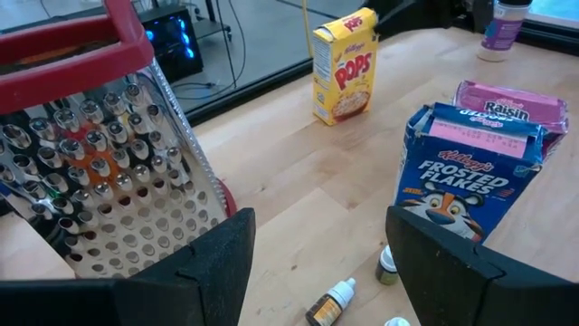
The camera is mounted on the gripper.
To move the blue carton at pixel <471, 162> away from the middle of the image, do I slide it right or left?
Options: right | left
right
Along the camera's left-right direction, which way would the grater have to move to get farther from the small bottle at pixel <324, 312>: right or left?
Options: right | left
left
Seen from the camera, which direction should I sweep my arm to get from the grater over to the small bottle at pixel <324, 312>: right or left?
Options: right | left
right
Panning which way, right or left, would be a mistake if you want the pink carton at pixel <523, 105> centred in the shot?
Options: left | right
left
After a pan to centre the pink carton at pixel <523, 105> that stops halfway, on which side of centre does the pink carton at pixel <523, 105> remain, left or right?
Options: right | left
right
